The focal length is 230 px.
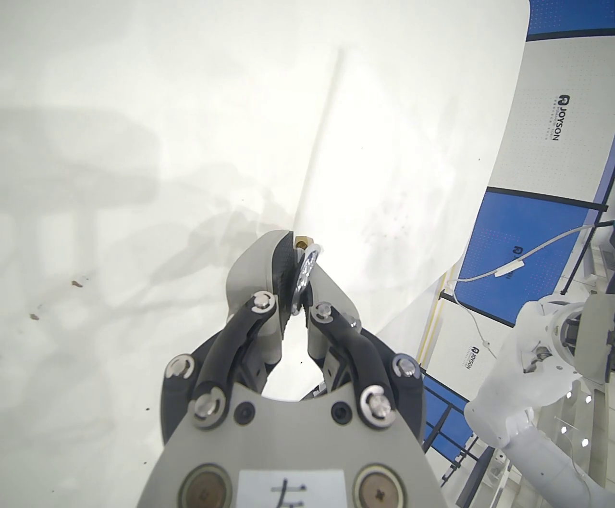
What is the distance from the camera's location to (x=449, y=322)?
332.5 cm

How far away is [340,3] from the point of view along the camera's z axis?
0.447 ft

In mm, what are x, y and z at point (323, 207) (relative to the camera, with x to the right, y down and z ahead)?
(21, -41, 194)

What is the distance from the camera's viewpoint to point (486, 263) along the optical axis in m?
2.701

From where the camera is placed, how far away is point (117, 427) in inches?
5.77

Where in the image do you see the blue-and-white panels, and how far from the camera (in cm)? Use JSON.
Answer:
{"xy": [528, 226], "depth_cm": 235.2}

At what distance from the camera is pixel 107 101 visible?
0.089m

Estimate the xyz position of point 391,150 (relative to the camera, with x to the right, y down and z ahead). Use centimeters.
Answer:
(9.3, -10.5, 22.8)

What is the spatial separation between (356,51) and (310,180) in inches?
3.82

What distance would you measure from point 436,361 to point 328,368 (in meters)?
4.498

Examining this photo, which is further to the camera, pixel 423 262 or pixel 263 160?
pixel 423 262

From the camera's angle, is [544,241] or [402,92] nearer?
[402,92]

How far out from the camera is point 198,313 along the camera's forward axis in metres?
0.155

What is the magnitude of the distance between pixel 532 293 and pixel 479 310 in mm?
608

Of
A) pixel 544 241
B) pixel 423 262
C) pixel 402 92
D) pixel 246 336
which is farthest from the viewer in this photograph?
pixel 544 241

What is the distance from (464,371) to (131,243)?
175.84 inches

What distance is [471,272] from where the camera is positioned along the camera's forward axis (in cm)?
283.1

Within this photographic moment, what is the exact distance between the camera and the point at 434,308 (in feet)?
10.891
